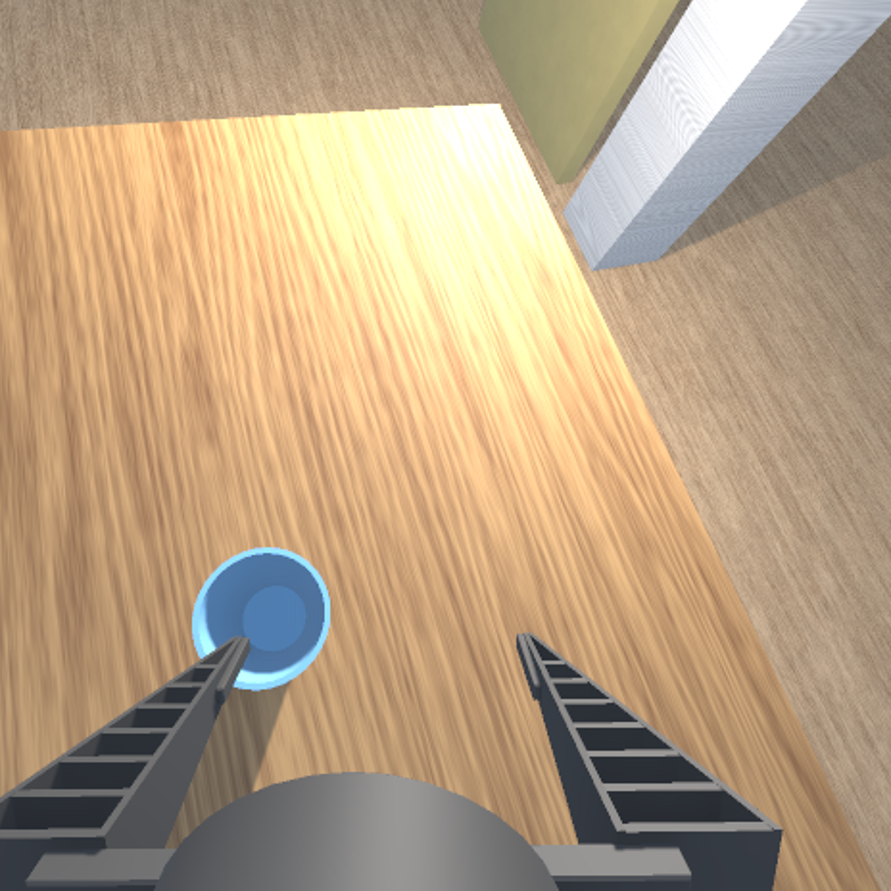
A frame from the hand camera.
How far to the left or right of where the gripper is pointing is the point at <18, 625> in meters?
left by 0.24 m

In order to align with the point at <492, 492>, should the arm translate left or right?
right

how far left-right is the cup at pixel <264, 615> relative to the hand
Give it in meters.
left by 0.09 m

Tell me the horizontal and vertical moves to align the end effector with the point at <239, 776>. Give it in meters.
left by 0.10 m and down by 0.17 m

